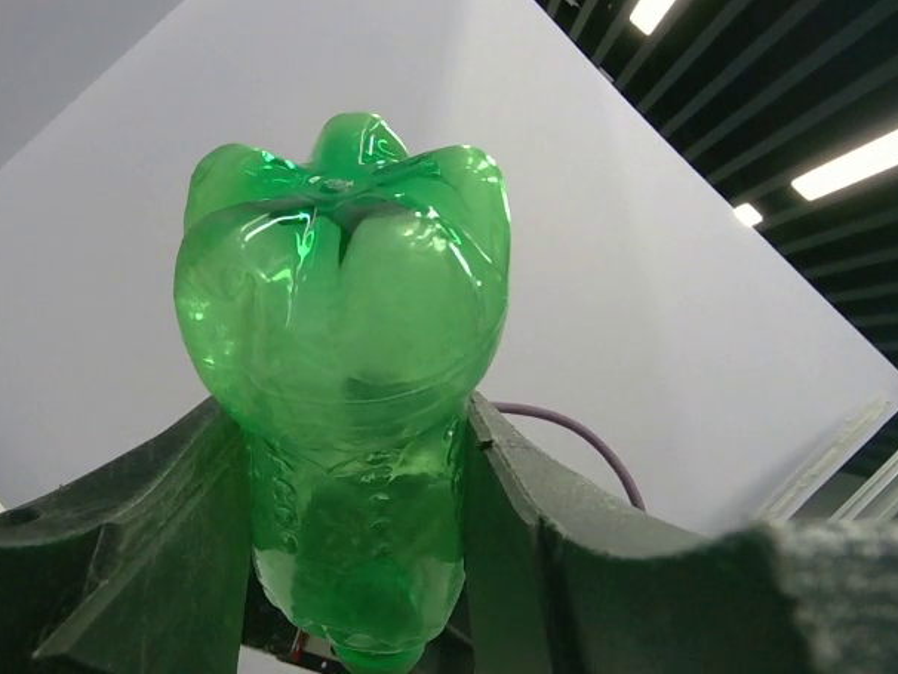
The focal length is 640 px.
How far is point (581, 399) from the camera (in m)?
0.80
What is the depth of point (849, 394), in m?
0.78
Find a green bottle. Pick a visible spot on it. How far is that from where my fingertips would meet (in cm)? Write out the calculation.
Where the fingertips would meet: at (355, 399), depth ≈ 14.9 cm
Green bottle: at (343, 255), depth ≈ 9.7 cm
Forward = object depth − fingertip depth = 9.7 − 14.9 = -5.2 cm
Right of the fingertips ≈ 0.0 cm
Down from the fingertips ≈ -2.8 cm
Straight-line distance = √(forward² + right² + down²) = √((-5.2)² + 0.0² + (-2.8)²) = 5.9 cm
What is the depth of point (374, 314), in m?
0.10
